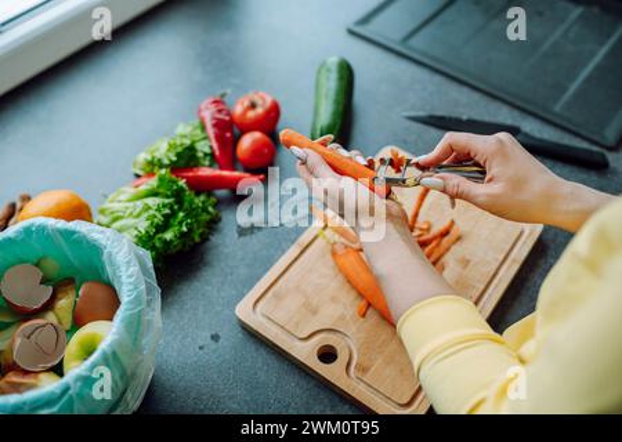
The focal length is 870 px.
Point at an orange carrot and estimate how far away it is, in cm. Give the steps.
Position in the image: (333, 159)
Edges: (281, 131), (387, 189)
Size in the image = √((387 − 281)² + (189 − 131)²) = 121 px
Real size ≈ 13.5 cm
Depth = focal length × real size / size in the image = 870 × 13.5 / 121 = 97.1 cm
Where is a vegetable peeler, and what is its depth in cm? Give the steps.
Position in the image: (415, 180)
Edges: (376, 174), (485, 170)
Size in the image = √((485 − 376)² + (174 − 170)²) = 109 px
Real size ≈ 11.8 cm
Depth = focal length × real size / size in the image = 870 × 11.8 / 109 = 94.2 cm
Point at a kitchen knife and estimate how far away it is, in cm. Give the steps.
Position in the image: (520, 137)
Edges: (405, 113), (608, 162)
Size in the image = √((608 − 405)² + (162 − 113)²) = 209 px
Real size ≈ 29.7 cm
Depth = focal length × real size / size in the image = 870 × 29.7 / 209 = 123.6 cm
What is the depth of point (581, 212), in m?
0.869
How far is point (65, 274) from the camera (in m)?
0.955
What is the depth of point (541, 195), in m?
0.878
